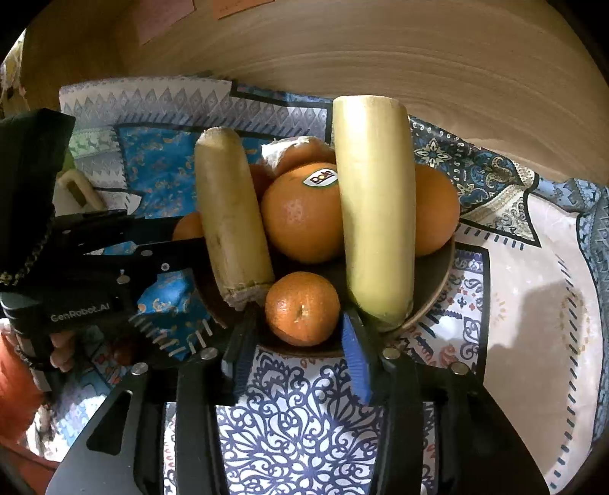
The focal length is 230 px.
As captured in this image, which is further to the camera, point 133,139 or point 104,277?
point 133,139

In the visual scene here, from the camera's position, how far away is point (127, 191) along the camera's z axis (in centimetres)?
27.6

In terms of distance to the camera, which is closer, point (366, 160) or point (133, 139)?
point (366, 160)

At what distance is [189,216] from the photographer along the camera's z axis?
0.152 metres

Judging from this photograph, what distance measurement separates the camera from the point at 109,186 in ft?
0.862

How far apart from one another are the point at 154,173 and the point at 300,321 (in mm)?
288

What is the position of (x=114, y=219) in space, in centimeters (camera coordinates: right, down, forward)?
(-13.7, -2.4, 13.5)

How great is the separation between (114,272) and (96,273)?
1.0 centimetres

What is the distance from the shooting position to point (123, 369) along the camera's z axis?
0.128 metres

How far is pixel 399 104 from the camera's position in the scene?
79 millimetres

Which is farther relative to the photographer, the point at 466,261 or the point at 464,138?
the point at 464,138

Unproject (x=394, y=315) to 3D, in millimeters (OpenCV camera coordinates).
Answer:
(47, 31, 106)

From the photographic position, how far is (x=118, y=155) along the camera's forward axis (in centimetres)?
22.6

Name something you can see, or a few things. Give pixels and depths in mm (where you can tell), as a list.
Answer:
- dark bowl [438,289]: 115 mm
- wooden wall [381,50]

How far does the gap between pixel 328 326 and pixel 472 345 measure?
96 millimetres

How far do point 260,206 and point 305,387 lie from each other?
107mm

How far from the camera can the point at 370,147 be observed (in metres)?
0.086

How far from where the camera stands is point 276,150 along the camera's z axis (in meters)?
0.129
